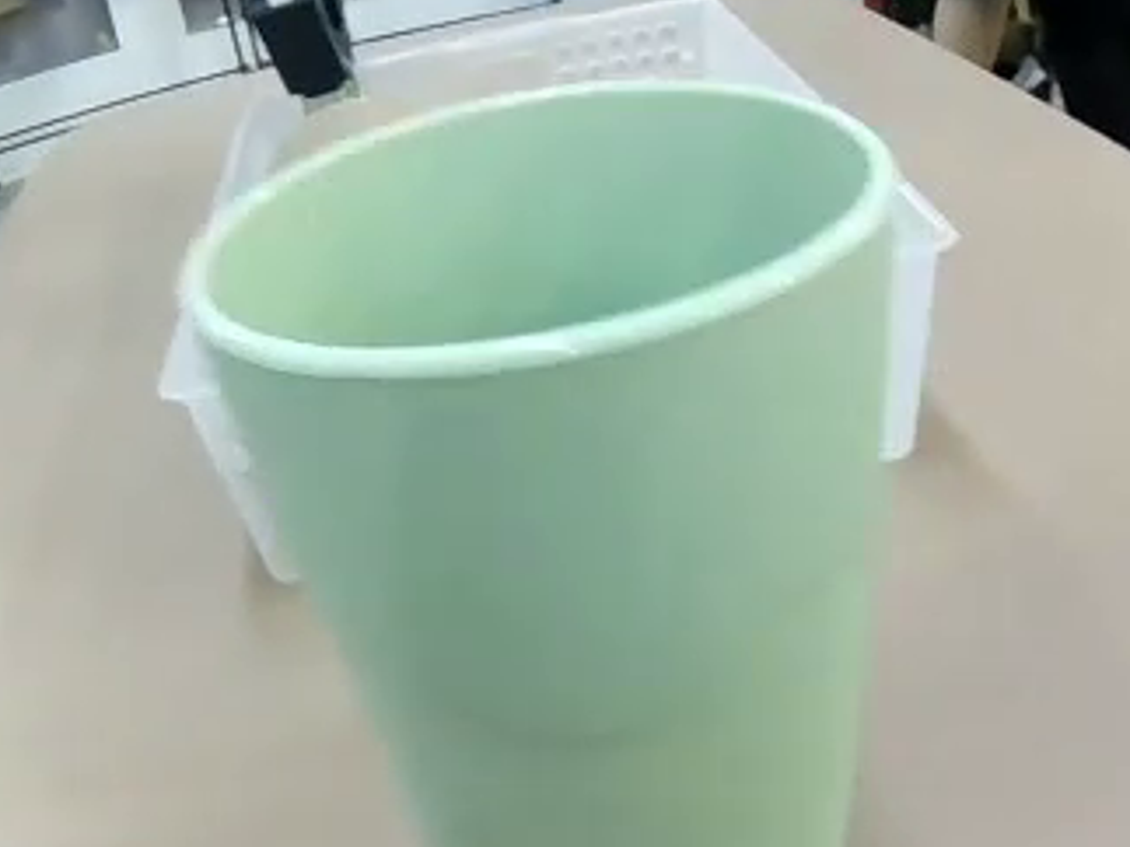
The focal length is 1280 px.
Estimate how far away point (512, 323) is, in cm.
19.0
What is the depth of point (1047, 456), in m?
0.357
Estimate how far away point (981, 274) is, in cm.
45.6
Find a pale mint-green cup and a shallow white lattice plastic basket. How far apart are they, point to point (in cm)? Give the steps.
Pale mint-green cup: at (561, 467), depth: about 12.3 cm
Shallow white lattice plastic basket: at (683, 36), depth: about 53.3 cm
Difference in the image plane: about 23.1 cm
Depth difference = 53.3 - 12.3 = 41.0 cm
Distance = sqrt(difference in the image plane^2 + depth difference^2) = sqrt(23.1^2 + 41.0^2) = 47.1 cm
